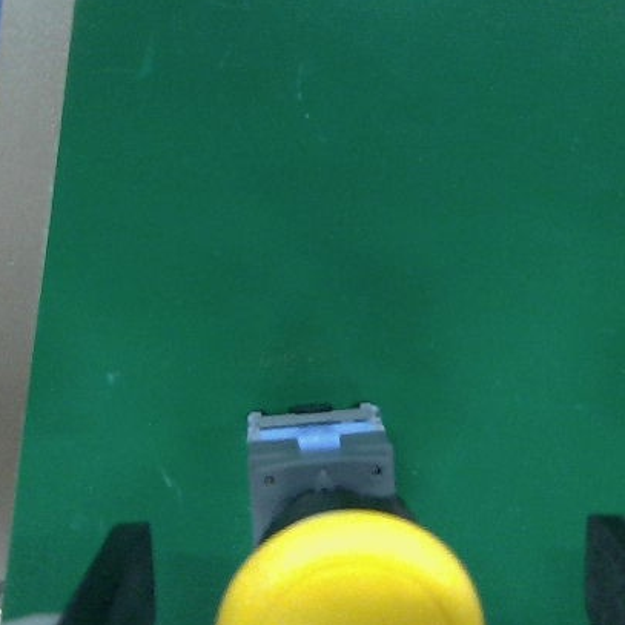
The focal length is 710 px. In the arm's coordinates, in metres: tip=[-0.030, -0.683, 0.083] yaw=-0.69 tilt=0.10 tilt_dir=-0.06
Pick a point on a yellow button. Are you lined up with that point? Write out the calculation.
Yellow button: pixel (344, 578)
Going straight down, the gripper lands at: (357, 516)
Gap right in the picture ≈ -0.012 m
Gap up in the picture ≈ 0.020 m (measured parallel to the ground, though from here the point appears below the landing spot)
Picture right, in the arm's axes = (cos(yaw), sin(yaw)) = (cos(-0.69), sin(-0.69)) = (0.771, -0.637)
Picture up, in the arm's axes = (-sin(yaw), cos(yaw)) = (0.637, 0.771)
Move = gap right × picture right + gap up × picture up = -0.012 × (0.771, -0.637) + 0.020 × (0.637, 0.771) = (0.003, 0.023) m
Target = tip + move = (-0.030, -0.683) + (0.003, 0.023) = (-0.027, -0.660) m
Distance to move = √(0.003² + 0.023²) = 0.023 m
Lined up (within 0.02 m)? 0.023 ≥ 0.02, so no
